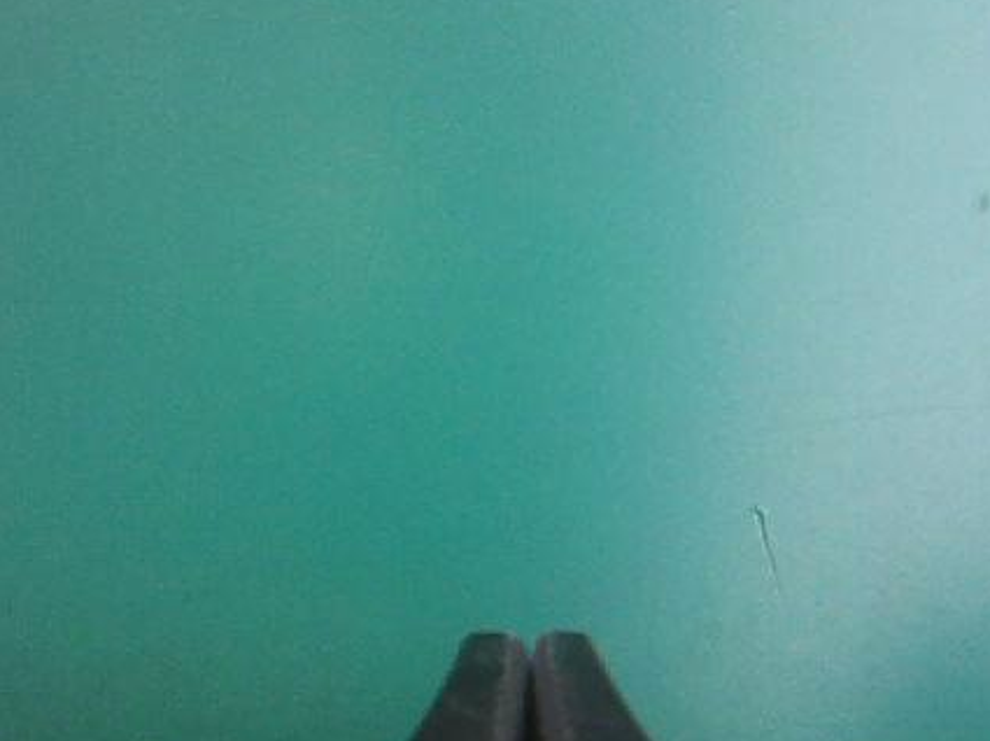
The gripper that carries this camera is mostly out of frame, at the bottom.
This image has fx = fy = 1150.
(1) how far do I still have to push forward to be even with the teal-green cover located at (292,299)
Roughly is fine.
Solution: Still 22 cm.
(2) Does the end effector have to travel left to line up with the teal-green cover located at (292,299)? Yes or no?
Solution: Yes
